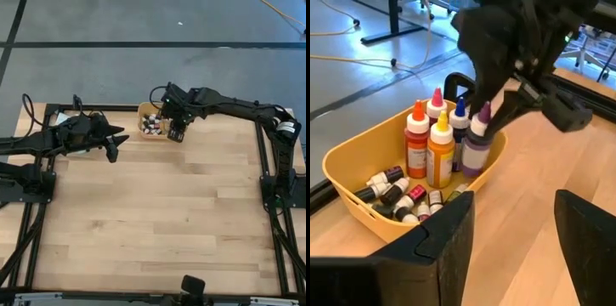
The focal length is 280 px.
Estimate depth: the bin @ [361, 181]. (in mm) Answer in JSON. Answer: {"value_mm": 360}
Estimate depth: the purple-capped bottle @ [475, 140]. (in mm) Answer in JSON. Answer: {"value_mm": 339}
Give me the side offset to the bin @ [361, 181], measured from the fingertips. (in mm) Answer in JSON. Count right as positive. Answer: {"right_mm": -183}
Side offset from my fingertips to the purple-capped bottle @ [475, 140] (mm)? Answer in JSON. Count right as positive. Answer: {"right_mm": -32}
